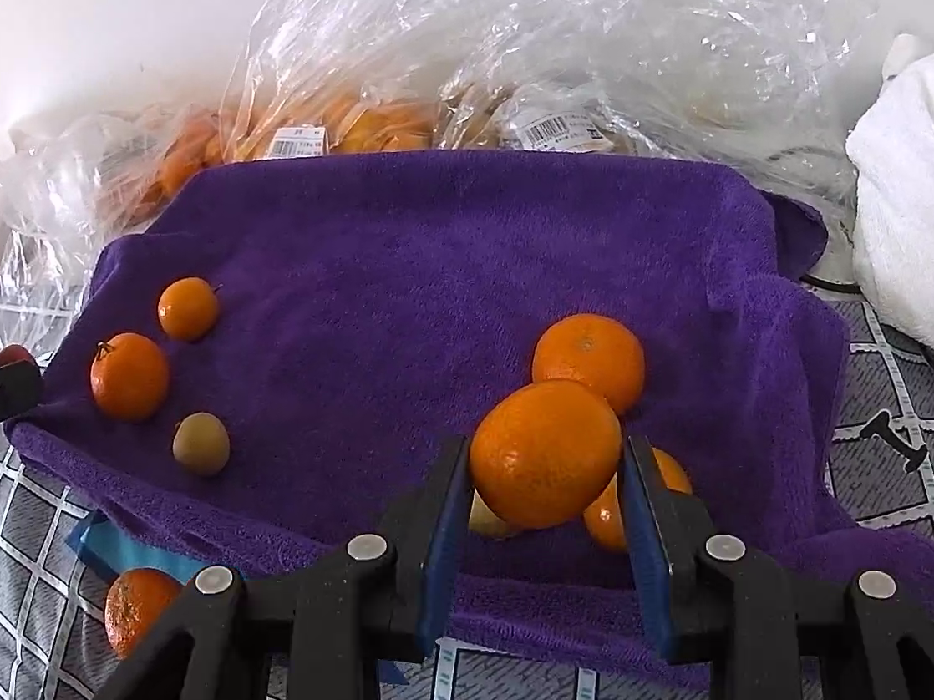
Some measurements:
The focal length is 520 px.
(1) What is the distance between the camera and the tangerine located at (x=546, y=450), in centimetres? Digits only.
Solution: 10.4
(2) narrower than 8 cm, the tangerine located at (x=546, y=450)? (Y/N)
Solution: Y
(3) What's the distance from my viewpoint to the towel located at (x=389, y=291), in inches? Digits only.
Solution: 9.2
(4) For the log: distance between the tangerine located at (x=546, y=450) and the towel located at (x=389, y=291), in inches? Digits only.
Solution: 6.1
